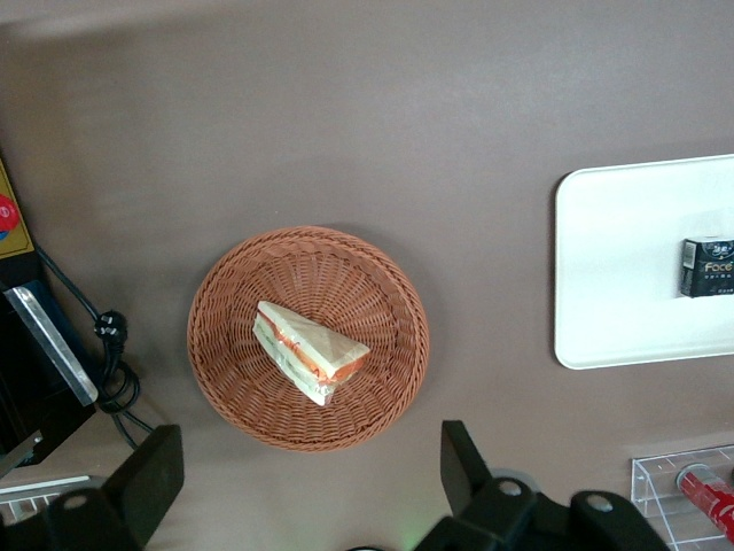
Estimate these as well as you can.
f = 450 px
Measured from the camera, the farther of the spot at pixel <32, 481> and the spot at pixel <101, 94> is the spot at pixel <32, 481>.
The Euclidean distance from the spot at pixel <62, 144> to the spot at pixel <562, 217> measures 61.5 centimeters.
The range from the camera to the spot at pixel <62, 144> is 52.8 centimeters.
From the viewpoint of this photo, the spot at pixel <32, 404> is 52.0 centimeters away.
From the spot at pixel <101, 94> to the spot at pixel <32, 404> it is 37.2 centimeters.
Along the camera's viewing axis, the spot at pixel <562, 217> is 55.5 centimeters out.
